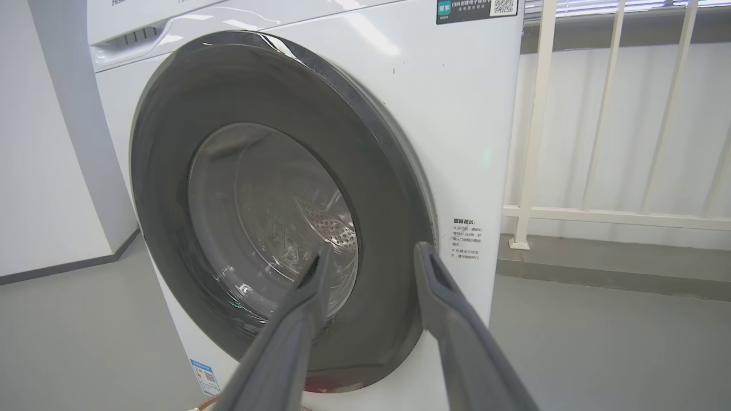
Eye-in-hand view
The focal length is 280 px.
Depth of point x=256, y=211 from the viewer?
43.6 centimeters
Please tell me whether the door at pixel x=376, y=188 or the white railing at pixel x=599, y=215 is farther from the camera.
the white railing
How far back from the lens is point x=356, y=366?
35.6 centimeters
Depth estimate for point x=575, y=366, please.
65.6 centimeters
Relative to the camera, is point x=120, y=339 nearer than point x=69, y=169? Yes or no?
yes
